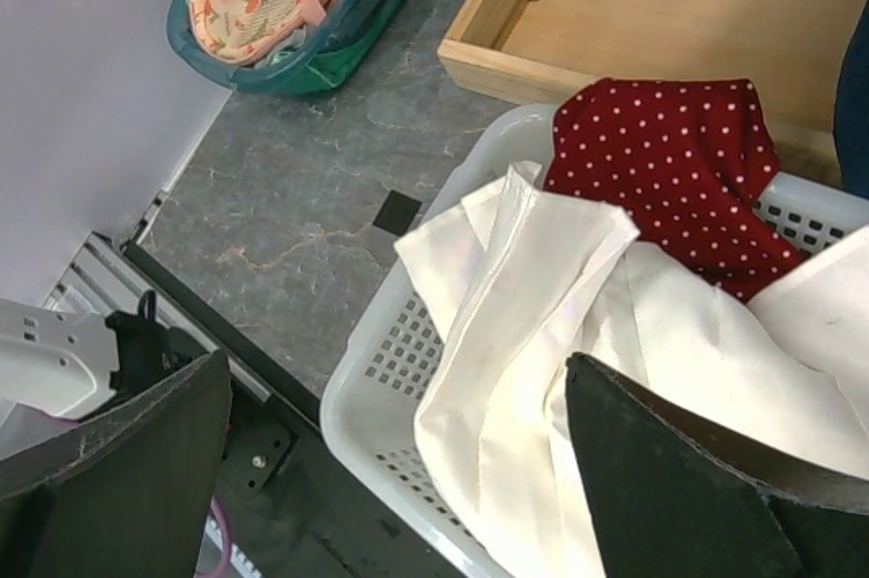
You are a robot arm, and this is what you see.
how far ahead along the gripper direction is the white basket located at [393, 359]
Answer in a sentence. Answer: The along-axis distance from the fingertips to the white basket located at [393, 359] works out to 15.9 centimeters.
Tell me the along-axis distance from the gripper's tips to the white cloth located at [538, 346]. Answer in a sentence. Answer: The axial distance from the jaws to the white cloth located at [538, 346] is 11.3 centimeters.
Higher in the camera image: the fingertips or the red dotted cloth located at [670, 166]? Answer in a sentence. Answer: In the camera image, the red dotted cloth located at [670, 166] appears higher than the fingertips.
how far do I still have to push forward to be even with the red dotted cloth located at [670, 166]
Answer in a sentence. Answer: The axial distance from the jaws to the red dotted cloth located at [670, 166] is 19.3 centimeters.
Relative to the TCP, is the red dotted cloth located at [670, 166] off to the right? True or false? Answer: true
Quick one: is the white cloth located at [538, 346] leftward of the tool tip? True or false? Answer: false
